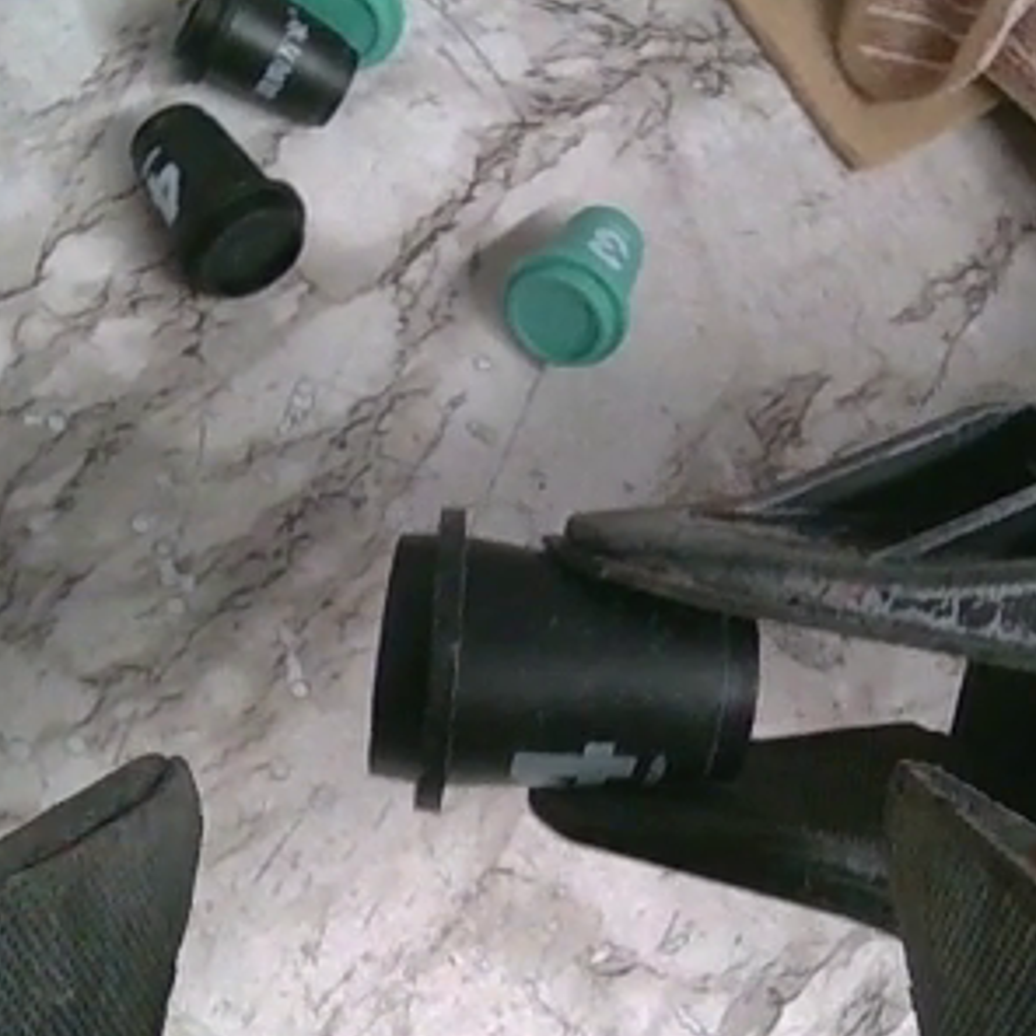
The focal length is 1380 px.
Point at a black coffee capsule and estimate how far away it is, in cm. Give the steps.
Location: (229, 218)
Edge pixels: (136, 133), (277, 274)
Size in pixels = √((277 - 136)² + (274 - 133)²) = 199 px
Physical size ≈ 4.9 cm
Depth = focal length · physical size / size in pixels = 1380 · 4.9 / 199 = 34.0 cm
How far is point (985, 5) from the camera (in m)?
0.481
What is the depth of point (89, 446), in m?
0.334
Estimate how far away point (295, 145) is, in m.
0.387
